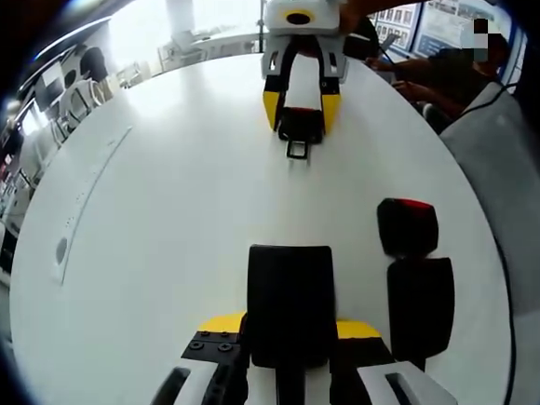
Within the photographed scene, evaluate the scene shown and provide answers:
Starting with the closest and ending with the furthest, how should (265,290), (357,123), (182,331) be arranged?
1. (265,290)
2. (182,331)
3. (357,123)

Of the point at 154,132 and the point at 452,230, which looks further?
the point at 154,132

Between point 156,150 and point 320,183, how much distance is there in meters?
0.237

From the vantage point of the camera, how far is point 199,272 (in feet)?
0.497

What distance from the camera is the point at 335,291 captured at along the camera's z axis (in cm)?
13.5

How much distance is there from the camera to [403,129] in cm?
25.8

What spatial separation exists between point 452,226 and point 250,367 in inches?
9.97

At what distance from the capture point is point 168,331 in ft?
0.401

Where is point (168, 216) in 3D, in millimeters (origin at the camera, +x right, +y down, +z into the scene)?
(-105, 12, 186)

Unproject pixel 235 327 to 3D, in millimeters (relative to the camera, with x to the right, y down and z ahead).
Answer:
(-19, 61, 83)

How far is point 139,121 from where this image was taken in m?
0.333

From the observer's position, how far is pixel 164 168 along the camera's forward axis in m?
0.230

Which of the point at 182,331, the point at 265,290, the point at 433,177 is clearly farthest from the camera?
the point at 433,177

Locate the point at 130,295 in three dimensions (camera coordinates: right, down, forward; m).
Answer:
(-0.137, 0.083, 0.139)

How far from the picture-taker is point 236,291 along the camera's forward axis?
0.463 feet

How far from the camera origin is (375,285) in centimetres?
13.4

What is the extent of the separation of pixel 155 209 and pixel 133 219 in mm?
34

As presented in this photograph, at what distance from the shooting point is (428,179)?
197 mm

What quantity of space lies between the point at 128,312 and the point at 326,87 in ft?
1.025

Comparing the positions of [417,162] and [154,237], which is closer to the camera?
[154,237]

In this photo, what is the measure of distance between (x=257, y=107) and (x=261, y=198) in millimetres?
183

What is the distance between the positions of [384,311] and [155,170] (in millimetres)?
299
